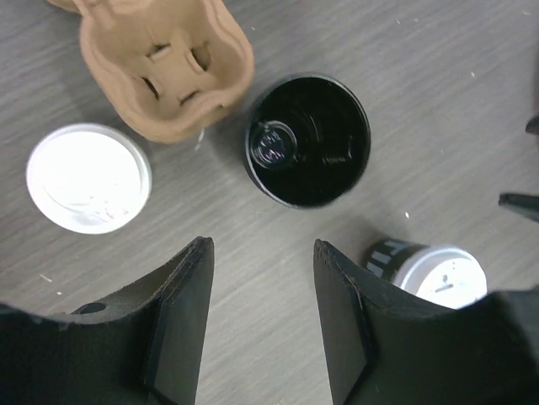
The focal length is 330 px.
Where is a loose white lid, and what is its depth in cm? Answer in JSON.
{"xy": [88, 177], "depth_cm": 26.3}
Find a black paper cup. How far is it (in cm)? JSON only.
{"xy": [307, 139], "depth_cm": 30.0}
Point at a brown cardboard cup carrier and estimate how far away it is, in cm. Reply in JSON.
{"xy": [164, 72], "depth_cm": 26.6}
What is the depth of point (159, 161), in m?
0.30
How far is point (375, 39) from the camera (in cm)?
33.6
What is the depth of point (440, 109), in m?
0.36
